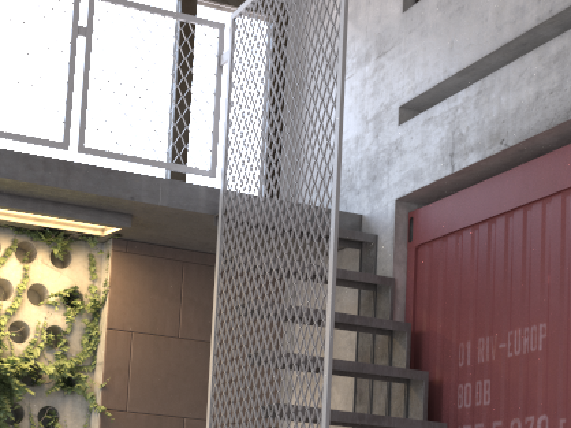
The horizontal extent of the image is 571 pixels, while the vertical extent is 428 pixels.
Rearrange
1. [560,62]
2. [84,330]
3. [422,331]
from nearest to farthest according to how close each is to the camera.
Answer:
[560,62] < [422,331] < [84,330]

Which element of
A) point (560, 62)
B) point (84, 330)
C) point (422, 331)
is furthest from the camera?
point (84, 330)

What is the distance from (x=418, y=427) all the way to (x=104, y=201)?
2.15 m

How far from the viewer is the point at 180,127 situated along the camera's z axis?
809cm

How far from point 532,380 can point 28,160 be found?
2.87 m

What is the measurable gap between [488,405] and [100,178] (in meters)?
2.42

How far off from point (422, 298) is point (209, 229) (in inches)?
52.7

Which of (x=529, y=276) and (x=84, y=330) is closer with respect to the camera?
(x=529, y=276)

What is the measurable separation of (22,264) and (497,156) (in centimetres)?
295

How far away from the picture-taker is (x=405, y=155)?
709 centimetres

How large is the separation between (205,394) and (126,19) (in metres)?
2.54

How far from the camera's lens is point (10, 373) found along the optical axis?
706 centimetres

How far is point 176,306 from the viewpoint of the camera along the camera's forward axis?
7.58 metres

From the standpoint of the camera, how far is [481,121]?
21.2ft

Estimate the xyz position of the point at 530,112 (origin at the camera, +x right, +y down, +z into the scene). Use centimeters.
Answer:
(118, -47, 609)

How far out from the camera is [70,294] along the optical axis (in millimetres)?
7621

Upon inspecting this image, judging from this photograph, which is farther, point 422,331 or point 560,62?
point 422,331

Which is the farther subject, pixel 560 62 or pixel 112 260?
pixel 112 260

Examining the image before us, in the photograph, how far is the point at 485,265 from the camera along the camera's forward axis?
20.9 ft

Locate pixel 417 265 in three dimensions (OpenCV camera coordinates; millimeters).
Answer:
(746, 304, 6966)

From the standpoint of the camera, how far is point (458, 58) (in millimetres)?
6772

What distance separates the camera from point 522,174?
245 inches

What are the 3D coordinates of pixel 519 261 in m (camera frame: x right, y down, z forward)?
(1.16, 0.25, 6.13)
